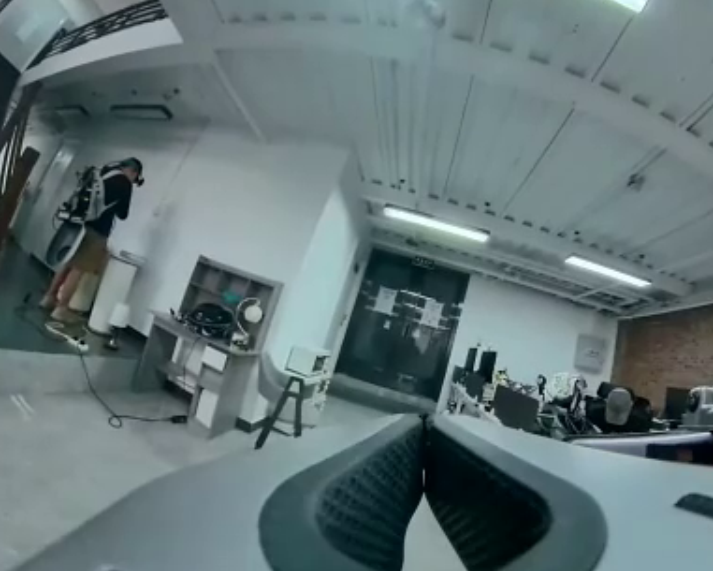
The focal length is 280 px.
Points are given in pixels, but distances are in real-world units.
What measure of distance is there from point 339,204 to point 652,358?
18.596 ft

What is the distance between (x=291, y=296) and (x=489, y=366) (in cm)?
223.9

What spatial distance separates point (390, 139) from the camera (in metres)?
2.731

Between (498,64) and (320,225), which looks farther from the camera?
(320,225)

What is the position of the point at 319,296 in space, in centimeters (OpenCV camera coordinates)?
(-44.6, 13.3, 341.8)

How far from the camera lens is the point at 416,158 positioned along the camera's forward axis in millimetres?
2871

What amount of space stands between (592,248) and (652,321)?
2.420m

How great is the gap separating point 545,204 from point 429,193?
1.473 m

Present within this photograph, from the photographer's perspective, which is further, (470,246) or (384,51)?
(470,246)

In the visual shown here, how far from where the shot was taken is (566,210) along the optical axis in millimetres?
2623

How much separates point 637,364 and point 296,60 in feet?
21.996

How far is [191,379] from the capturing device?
251.5 cm

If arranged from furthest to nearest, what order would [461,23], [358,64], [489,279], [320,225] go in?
1. [489,279]
2. [320,225]
3. [358,64]
4. [461,23]

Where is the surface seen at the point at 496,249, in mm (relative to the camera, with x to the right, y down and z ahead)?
(2262, -584, 4196)

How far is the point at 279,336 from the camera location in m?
2.697

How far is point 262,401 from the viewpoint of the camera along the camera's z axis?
2615 millimetres

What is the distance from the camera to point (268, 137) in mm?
3137

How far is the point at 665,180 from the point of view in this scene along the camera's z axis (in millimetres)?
1495

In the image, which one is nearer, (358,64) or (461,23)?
(461,23)

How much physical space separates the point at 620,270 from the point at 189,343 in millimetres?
5074

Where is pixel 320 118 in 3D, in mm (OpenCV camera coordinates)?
(-432, -1747, 2783)

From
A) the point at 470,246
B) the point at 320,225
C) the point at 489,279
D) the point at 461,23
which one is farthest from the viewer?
the point at 489,279

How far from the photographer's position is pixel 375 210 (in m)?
4.385
